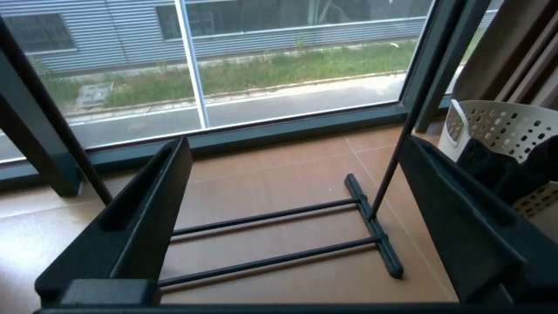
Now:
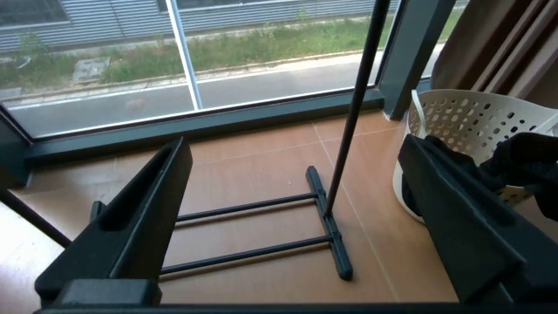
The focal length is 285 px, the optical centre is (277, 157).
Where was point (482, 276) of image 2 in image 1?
on the gripper
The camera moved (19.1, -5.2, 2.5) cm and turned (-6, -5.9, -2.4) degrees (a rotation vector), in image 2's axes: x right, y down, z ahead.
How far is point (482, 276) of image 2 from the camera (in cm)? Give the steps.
Same point in image 1: it moves with the camera, so can't triangulate
Estimated depth ≈ 13.5 cm
